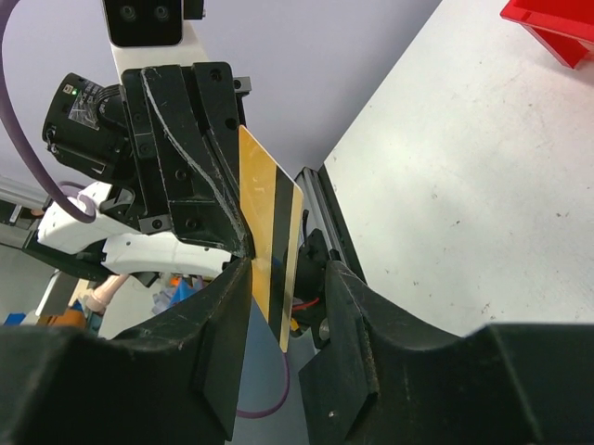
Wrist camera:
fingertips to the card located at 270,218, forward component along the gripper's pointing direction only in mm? 11
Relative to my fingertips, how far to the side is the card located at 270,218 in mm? left 7
